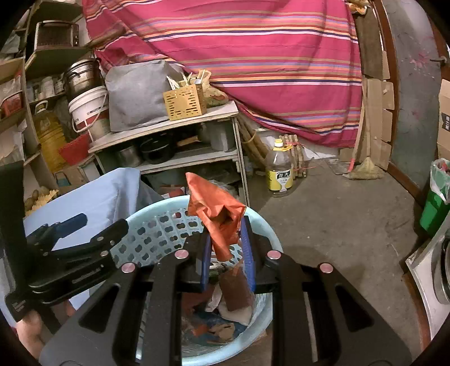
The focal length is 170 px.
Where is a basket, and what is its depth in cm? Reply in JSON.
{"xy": [185, 102], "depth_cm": 63.8}
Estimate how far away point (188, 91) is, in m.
0.614
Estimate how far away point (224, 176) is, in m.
1.001
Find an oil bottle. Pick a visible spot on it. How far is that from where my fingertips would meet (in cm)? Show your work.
Where the fingertips would meet: at (226, 227), depth ≈ 12.9 cm
Oil bottle: at (278, 159), depth ≈ 92.7 cm
Forward = object depth − fingertip depth = 92.7 − 12.9 = 79.8 cm
Right of the fingertips ≈ 29.8 cm
Down from the fingertips ≈ -14.5 cm
Distance = √(forward² + right² + down²) = √(79.8² + 29.8² + (-14.5)²) = 86.4 cm
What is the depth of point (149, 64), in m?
0.608
